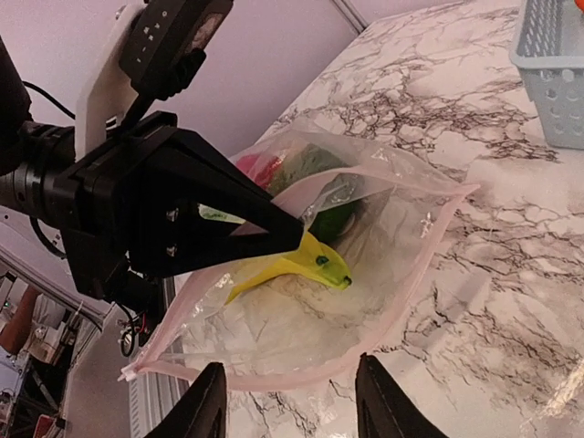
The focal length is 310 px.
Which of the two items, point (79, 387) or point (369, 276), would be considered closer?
point (369, 276)

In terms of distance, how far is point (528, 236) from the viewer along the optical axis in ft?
0.53

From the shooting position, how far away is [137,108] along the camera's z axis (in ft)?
0.42

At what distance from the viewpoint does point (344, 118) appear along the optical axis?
1.419ft

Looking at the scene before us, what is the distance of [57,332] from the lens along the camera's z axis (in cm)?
105.9

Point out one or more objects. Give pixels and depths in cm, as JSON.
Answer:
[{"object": "banana", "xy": [292, 261], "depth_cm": 21.1}]

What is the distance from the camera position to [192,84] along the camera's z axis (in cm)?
62.2

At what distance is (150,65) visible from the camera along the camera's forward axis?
0.10 metres

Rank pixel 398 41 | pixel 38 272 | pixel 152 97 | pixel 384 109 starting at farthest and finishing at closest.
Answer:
pixel 38 272
pixel 398 41
pixel 384 109
pixel 152 97

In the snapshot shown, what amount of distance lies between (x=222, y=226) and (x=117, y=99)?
85 millimetres

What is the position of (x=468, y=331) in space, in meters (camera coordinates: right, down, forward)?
(0.111, 0.069, 0.159)

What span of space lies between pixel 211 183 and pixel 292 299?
7.29 inches

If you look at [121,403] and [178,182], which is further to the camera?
[121,403]

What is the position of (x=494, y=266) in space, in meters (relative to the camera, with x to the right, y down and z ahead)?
(0.134, 0.032, 0.169)

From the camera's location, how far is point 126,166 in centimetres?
11.3

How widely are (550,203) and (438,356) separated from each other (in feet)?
0.41

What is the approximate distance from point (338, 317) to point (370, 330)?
1.37 inches

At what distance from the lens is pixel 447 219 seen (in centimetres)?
21.6
